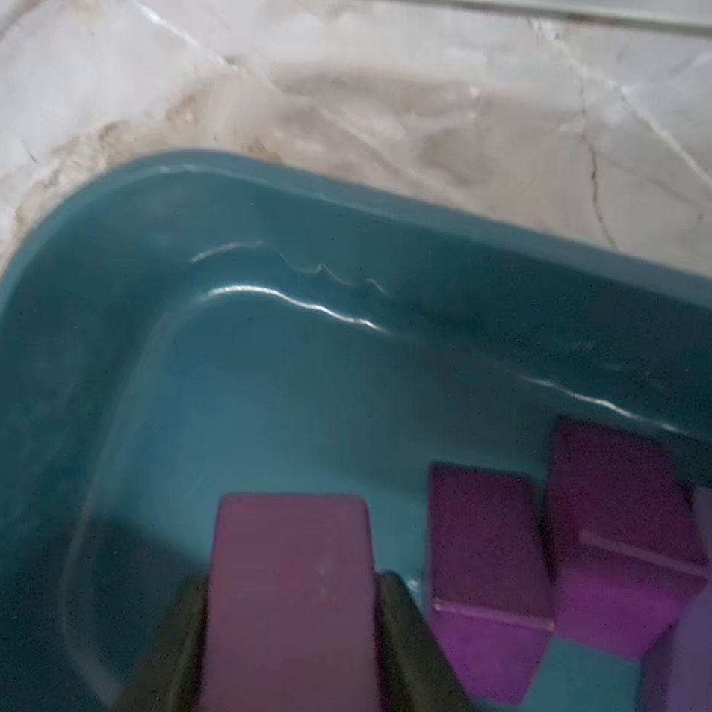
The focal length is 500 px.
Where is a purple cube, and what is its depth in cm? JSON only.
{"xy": [489, 599], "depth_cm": 12.3}
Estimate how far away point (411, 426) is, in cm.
16.1
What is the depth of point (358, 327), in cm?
16.9
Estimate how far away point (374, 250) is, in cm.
13.4
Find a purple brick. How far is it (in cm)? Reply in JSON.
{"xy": [624, 543], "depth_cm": 12.4}
